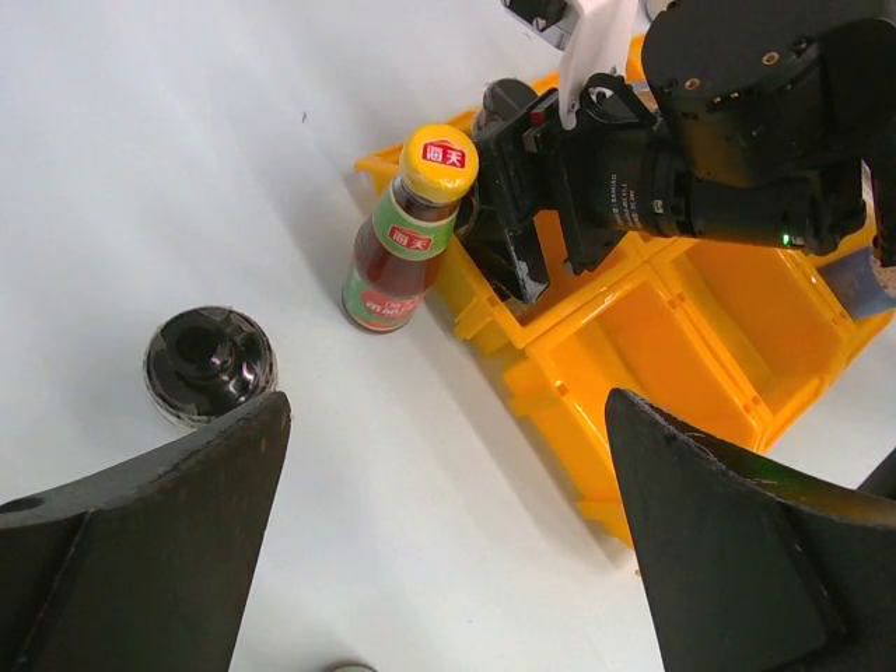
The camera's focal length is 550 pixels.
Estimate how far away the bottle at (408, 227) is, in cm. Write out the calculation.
Physical size ≈ 4.0 cm
Edges: (373, 213), (447, 243)
Size in the image = √((447 − 373)² + (243 − 213)²) = 80 px
Depth = focal length × physical size ÷ size in the image = 550 × 4.0 ÷ 80 = 27.5 cm
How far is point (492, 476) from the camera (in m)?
0.394
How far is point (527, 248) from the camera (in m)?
0.315
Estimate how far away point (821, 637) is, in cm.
6.7
